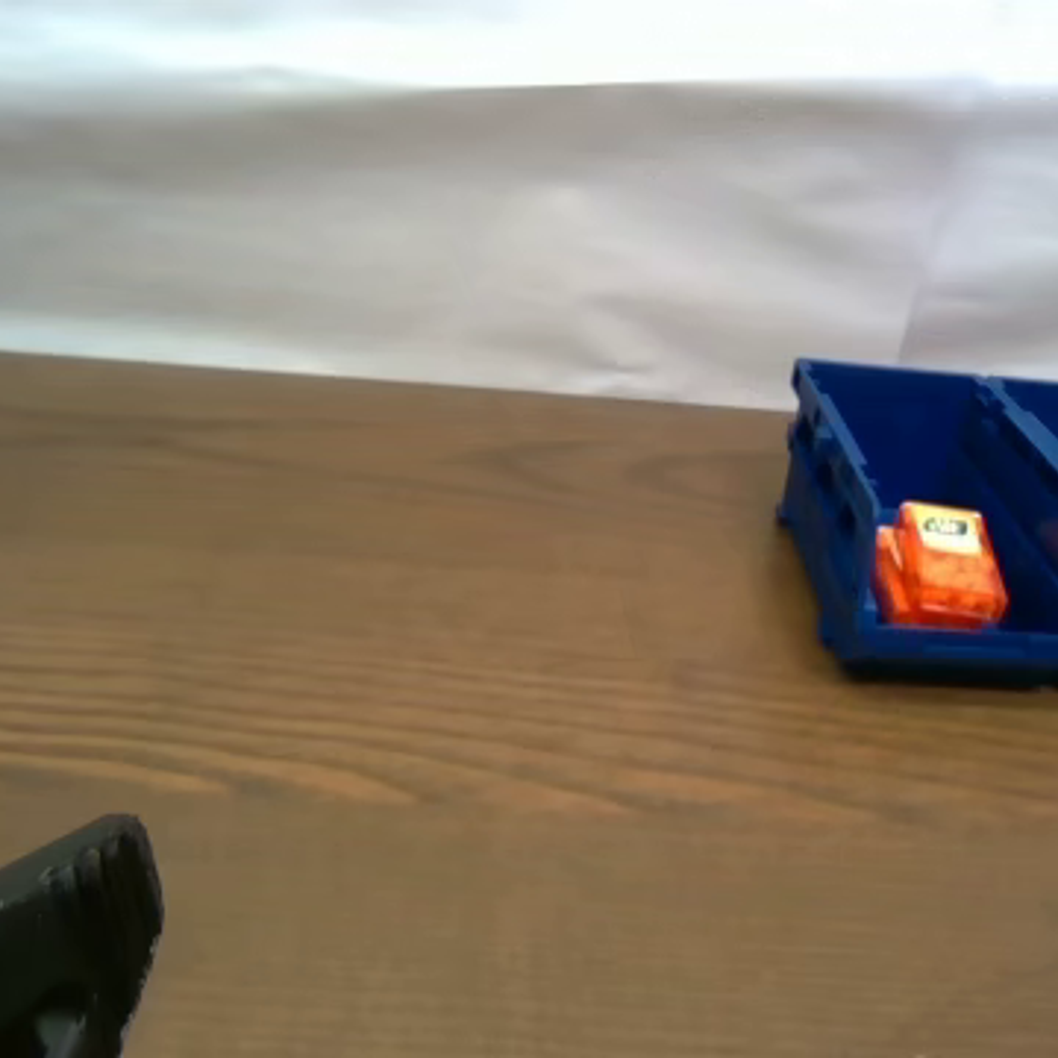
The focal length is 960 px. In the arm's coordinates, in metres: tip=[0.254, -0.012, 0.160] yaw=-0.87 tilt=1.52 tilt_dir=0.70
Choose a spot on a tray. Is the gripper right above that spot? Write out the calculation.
Tray: at (833, 530)
Going straight down, the gripper lands: below the picture
Offset right in the picture: about 0.094 m
Offset up in the picture: about 0.293 m
Picture right, in the arm's axes = (cos(yaw), sin(yaw)) = (cos(-0.87), sin(-0.87)) = (0.645, -0.764)
Picture up, in the arm's axes = (-sin(yaw), cos(yaw)) = (0.764, 0.645)
Move = offset right * picture right + offset up * picture up = 0.094 * (0.645, -0.764) + 0.293 * (0.764, 0.645) = (0.284, 0.117) m
New position = tip + move = (0.254, -0.012) + (0.284, 0.117) = (0.538, 0.105) m
Distance to move = sqrt(0.284^2 + 0.117^2) = 0.307 m
Lined up (within 0.02 m)? 0.307 >= 0.02, so no
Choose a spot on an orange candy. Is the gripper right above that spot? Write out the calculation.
Orange candy: at (941, 565)
Going straight down, the gripper lands: below the picture
Offset right in the picture: about 0.137 m
Offset up in the picture: about 0.276 m
Picture right, in the arm's axes = (cos(yaw), sin(yaw)) = (cos(-0.87), sin(-0.87)) = (0.645, -0.764)
Picture up, in the arm's axes = (-sin(yaw), cos(yaw)) = (0.764, 0.645)
Move = offset right * picture right + offset up * picture up = 0.137 * (0.645, -0.764) + 0.276 * (0.764, 0.645) = (0.299, 0.073) m
New position = tip + move = (0.254, -0.012) + (0.299, 0.073) = (0.553, 0.061) m
Distance to move = sqrt(0.299^2 + 0.073^2) = 0.308 m
Lined up (within 0.02 m)? 0.308 >= 0.02, so no
